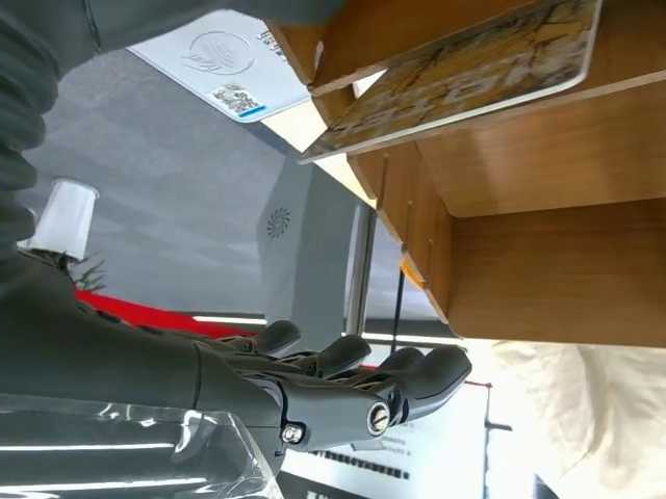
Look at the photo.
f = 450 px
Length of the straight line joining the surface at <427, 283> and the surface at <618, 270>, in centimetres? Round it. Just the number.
8
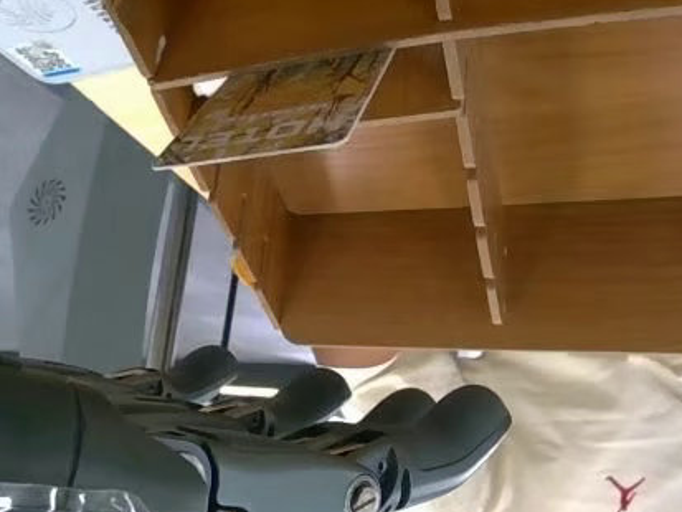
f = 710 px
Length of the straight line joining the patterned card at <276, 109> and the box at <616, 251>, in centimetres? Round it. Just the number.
17
